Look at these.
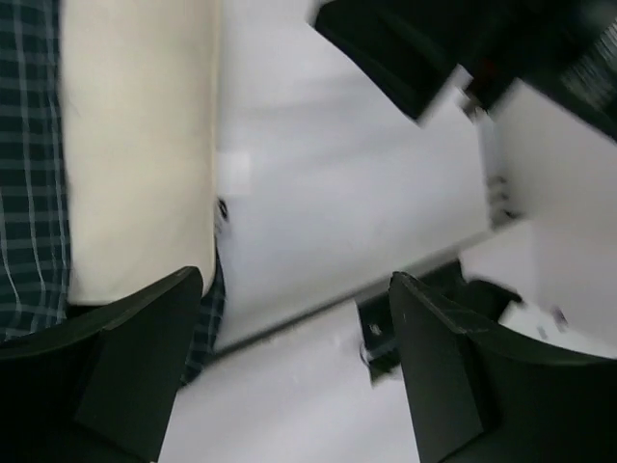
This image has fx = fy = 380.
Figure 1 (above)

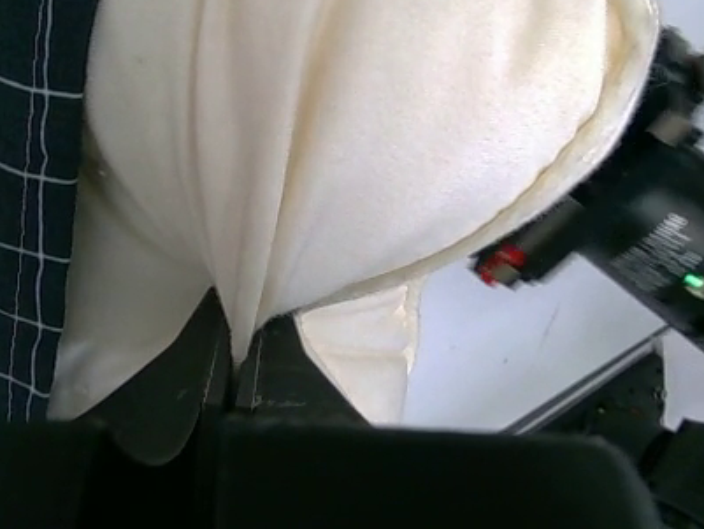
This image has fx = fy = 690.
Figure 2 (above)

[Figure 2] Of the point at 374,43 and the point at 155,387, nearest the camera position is the point at 155,387.
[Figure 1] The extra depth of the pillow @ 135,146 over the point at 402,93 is 10.7 cm.
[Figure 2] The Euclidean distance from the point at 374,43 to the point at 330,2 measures 1.1 cm.
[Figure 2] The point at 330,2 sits 12.5 cm from the camera.
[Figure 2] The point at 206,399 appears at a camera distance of 8.8 cm.
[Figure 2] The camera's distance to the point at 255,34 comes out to 12.5 cm.
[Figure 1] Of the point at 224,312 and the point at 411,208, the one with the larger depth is the point at 411,208.
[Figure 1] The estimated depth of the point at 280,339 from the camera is 43.8 cm.
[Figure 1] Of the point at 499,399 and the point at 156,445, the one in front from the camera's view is the point at 499,399.
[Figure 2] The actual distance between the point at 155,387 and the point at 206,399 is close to 0.8 cm.
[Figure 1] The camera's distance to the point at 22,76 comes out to 24.6 cm.
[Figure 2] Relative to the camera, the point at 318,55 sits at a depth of 12.4 cm.
